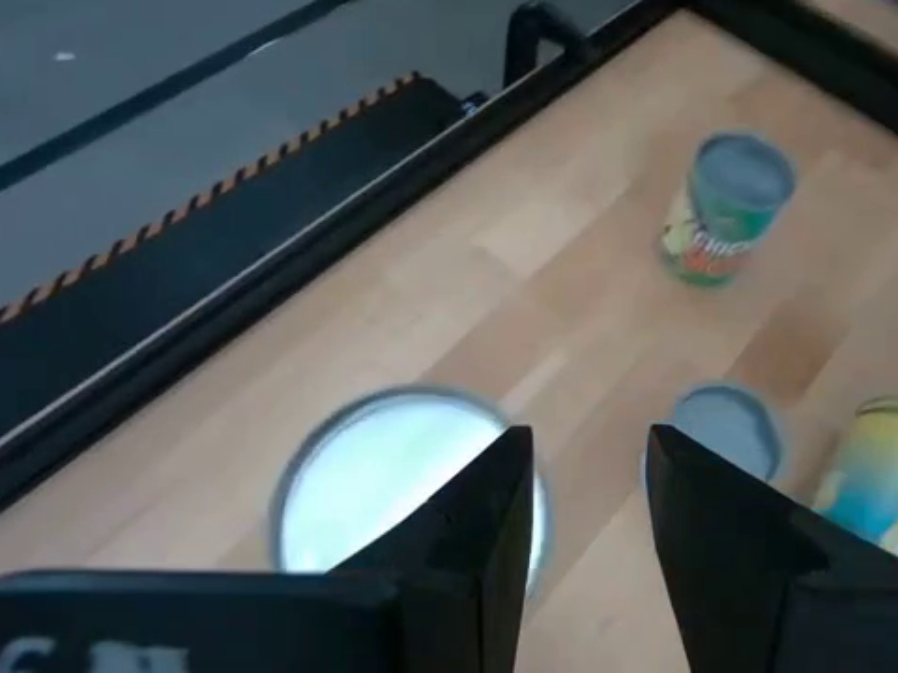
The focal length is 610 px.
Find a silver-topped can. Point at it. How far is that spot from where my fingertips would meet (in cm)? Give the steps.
Where the fingertips would meet: pixel (587, 448), depth ≈ 11.0 cm
Silver-topped can: pixel (739, 186), depth ≈ 37.4 cm
Forward = object depth − fingertip depth = 37.4 − 11.0 = 26.4 cm
Right of the fingertips ≈ 11.9 cm
Down from the fingertips ≈ -11.6 cm
Total distance = √(forward² + right² + down²) = √(26.4² + 11.9² + (-11.6)²) = 31.2 cm
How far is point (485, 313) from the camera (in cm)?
40.6
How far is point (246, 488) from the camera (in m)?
0.336
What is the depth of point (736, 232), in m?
0.382
